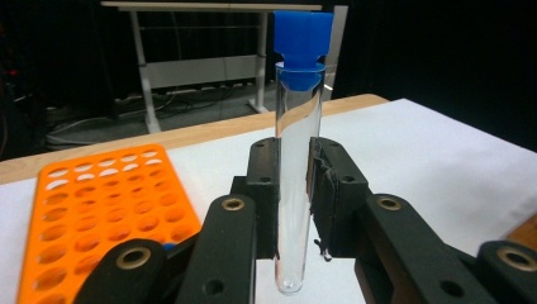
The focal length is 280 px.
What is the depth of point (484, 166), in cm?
43.7
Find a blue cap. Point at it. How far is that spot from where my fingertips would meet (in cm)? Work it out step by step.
Where the fingertips would meet: at (294, 168), depth ≈ 11.2 cm
Blue cap: at (303, 37), depth ≈ 6.2 cm
Ahead = object depth − fingertip depth = 6.2 − 11.2 = -5.0 cm
Right of the fingertips ≈ -0.3 cm
Down from the fingertips ≈ -3.3 cm
Total distance = √(ahead² + right² + down²) = √((-5.0)² + (-0.3)² + (-3.3)²) = 6.0 cm
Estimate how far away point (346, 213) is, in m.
0.075
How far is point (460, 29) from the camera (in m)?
1.003
